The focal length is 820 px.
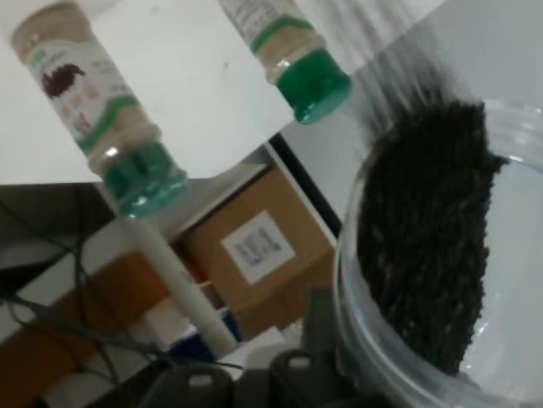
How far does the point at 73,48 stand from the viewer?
1.287ft

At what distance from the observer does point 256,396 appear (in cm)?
14.1

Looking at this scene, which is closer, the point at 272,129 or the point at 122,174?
the point at 122,174

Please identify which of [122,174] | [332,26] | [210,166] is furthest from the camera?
[210,166]

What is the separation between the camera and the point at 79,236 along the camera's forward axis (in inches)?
53.73

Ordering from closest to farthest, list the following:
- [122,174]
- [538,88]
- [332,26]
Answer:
1. [122,174]
2. [332,26]
3. [538,88]

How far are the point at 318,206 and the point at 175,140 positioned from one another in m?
0.337

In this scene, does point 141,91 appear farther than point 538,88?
No

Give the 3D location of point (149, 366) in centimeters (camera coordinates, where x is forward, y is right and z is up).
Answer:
(126.0, -18.4, -24.8)

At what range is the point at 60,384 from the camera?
1.321 metres

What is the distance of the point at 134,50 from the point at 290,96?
11.6cm

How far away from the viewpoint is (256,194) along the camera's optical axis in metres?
1.357

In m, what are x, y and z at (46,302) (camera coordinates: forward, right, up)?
(1.346, -0.358, -0.159)

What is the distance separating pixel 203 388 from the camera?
0.135 meters

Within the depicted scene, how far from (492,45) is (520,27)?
0.037 m

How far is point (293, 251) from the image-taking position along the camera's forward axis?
133.7cm

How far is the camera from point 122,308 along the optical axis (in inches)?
51.01

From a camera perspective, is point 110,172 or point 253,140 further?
point 253,140

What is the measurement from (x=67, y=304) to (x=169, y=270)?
0.720 feet

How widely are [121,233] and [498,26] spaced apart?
2.166 feet

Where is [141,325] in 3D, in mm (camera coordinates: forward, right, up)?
(1284, -200, -189)

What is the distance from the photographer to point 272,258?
1354 millimetres

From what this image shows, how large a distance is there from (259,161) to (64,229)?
14.29 inches
